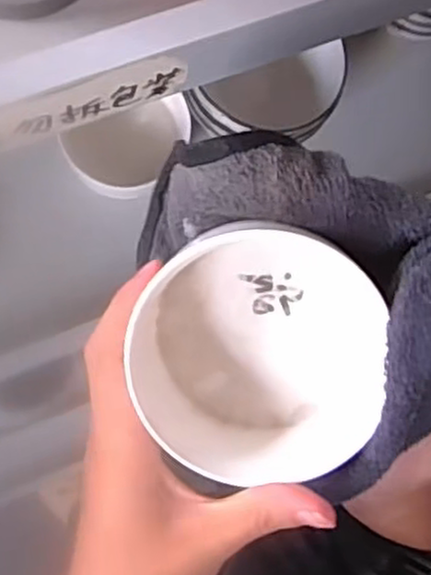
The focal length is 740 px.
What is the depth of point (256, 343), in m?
0.280
